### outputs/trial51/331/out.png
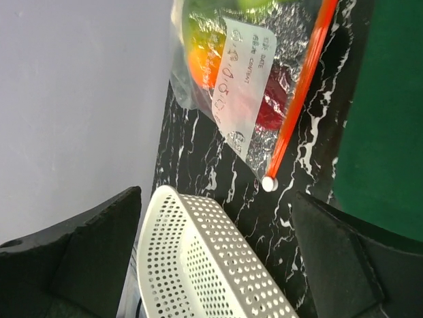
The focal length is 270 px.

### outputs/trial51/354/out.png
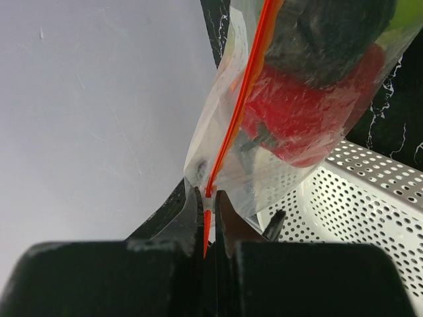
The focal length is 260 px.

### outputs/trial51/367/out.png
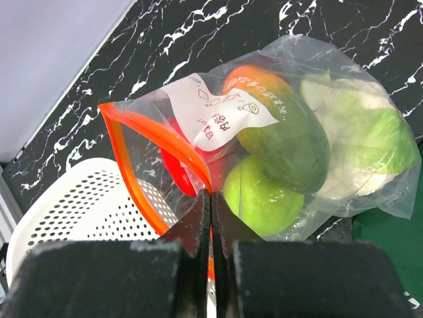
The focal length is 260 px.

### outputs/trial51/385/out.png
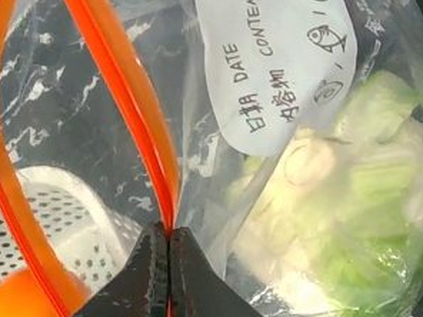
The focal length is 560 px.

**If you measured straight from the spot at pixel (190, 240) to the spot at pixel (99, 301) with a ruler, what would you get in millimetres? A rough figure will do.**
~41 mm

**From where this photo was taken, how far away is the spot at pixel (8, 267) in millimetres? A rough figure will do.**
~433 mm

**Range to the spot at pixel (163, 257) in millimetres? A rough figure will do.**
~118 mm

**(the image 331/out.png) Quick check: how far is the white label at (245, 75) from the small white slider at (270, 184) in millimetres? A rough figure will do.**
~114 mm

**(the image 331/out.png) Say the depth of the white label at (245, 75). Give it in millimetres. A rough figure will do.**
~268 mm

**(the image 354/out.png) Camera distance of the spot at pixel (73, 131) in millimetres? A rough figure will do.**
~488 mm

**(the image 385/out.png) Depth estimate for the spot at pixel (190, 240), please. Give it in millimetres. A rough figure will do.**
~130 mm

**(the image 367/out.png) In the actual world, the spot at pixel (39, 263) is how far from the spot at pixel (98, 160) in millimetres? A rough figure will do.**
~297 mm

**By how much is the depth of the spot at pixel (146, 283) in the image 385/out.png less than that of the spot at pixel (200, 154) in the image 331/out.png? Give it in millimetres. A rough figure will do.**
382 mm

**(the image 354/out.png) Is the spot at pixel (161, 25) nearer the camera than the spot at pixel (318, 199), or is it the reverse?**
the spot at pixel (318, 199)

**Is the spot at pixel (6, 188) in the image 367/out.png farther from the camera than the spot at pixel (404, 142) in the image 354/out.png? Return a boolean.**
true

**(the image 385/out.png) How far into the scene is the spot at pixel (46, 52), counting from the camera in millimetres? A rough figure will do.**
~479 mm

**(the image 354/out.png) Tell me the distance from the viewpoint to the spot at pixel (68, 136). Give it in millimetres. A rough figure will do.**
~487 mm

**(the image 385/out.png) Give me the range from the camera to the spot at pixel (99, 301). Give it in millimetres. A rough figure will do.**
~91 mm

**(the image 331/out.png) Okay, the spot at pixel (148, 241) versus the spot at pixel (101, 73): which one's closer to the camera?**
the spot at pixel (148, 241)

